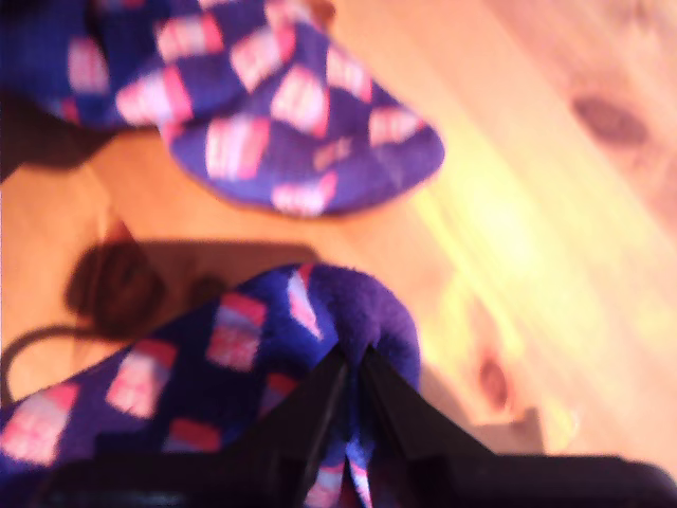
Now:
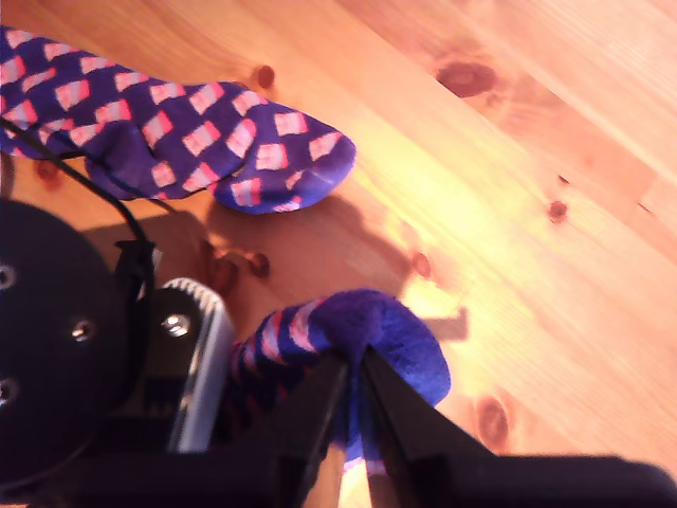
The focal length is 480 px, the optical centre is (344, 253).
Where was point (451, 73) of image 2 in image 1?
[589, 108]
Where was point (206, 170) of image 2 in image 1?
[174, 90]
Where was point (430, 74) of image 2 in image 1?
[560, 98]
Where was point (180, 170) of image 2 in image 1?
[124, 73]
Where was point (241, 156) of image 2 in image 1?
[250, 86]
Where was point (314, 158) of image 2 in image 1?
[374, 142]
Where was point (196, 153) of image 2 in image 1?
[167, 59]
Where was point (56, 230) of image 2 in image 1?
moved
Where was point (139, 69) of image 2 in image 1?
out of view
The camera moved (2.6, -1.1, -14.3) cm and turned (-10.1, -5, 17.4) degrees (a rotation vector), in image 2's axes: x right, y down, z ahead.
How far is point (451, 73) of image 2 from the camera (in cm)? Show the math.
Match in image 1: (589, 108)
Lens distortion: small
Without the rotation = (589, 108) rotated by (10.1, 5, -17.4) degrees = (592, -85)
Shift in y = -85 - 73 = -158 px
Pixels from centre = -85 - 253 = -338 px
Depth = (focal length × move down - pixels from centre × move ahead) / shift = (480 × (-1.1) - (-338) × (-14.3)) / (-158) = (-528 - 4833.4) / (-158) = -5361.4 / (-158) = 33.9 cm
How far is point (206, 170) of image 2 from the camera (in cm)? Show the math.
Match in image 1: (174, 90)
Lens distortion: small
Without the rotation = (174, 90) rotated by (10.1, 5, -17.4) degrees = (155, 53)
Shift in y = 53 - 170 = -117 px
Pixels from centre = 53 - 253 = -200 px
Depth = (focal length × move down - pixels from centre × move ahead) / shift = (480 × (-1.1) - (-200) × (-14.3)) / (-117) = (-528 - 2860) / (-117) = -3388 / (-117) = 29.0 cm
